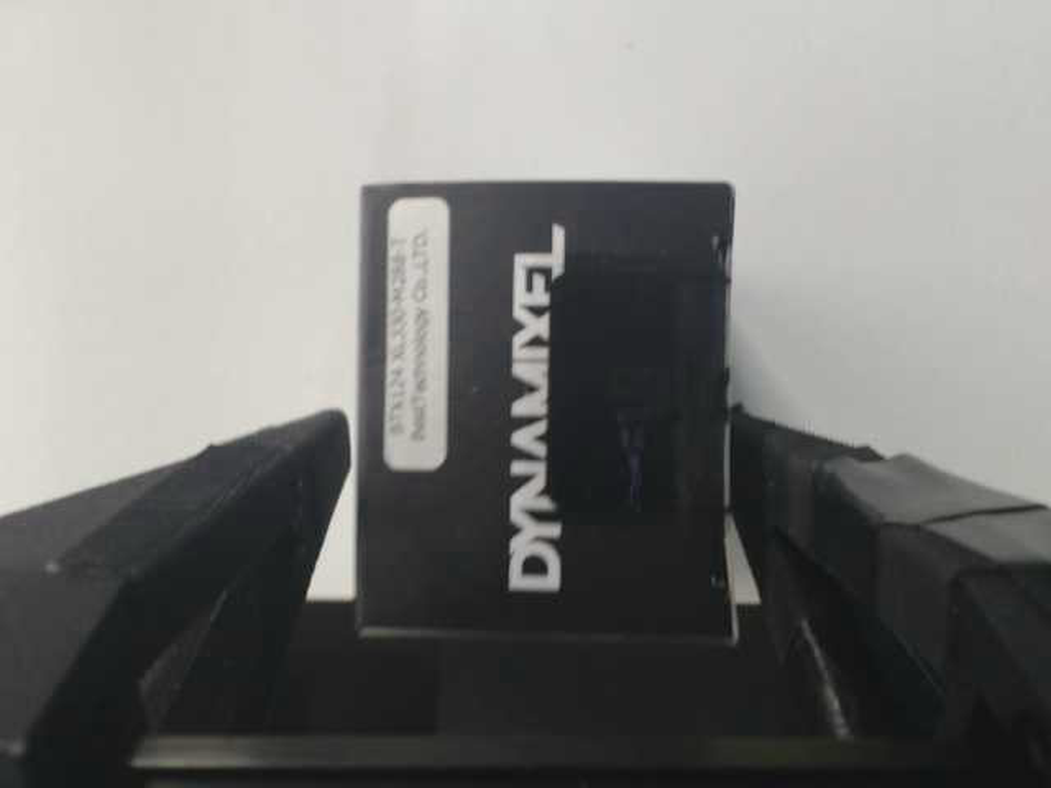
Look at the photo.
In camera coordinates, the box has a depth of 0.130 m.
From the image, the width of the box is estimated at 0.048 m.
